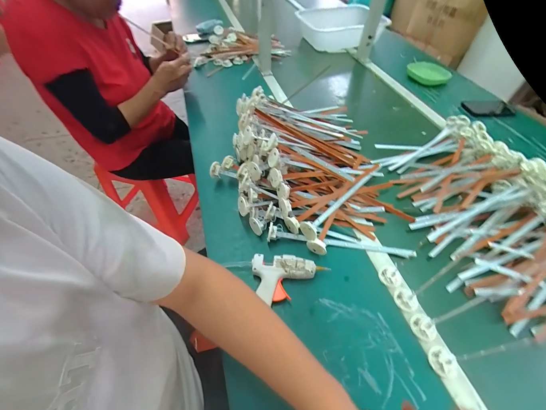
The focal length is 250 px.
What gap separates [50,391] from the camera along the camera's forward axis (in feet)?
0.565

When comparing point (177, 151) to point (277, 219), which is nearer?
point (277, 219)

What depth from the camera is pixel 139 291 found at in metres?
0.244

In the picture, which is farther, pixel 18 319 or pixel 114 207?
pixel 114 207

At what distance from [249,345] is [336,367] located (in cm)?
16.7

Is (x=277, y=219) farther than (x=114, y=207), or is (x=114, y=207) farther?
(x=277, y=219)

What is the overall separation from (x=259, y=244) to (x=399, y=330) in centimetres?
28.3

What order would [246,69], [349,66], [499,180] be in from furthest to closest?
[349,66]
[246,69]
[499,180]

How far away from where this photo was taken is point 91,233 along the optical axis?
20.5 cm

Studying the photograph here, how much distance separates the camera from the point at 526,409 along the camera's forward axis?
0.434 m

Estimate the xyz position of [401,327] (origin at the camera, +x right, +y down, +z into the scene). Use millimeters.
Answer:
(211, 201, 407)

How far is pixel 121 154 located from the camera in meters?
0.873

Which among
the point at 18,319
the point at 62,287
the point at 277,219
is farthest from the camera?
the point at 277,219

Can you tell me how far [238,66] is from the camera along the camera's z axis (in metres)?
1.078

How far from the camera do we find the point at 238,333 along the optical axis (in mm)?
290

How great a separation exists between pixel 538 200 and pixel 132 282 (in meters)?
0.768

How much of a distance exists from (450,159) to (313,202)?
436 millimetres

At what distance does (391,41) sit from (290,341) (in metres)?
1.423

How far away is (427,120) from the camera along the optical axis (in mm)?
849

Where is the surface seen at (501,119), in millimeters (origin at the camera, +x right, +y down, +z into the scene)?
(789, -294, 854)

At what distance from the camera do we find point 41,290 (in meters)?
0.163

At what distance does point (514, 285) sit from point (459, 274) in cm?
8.0

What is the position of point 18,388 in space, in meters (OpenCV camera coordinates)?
(-0.155, 0.112, 0.151)
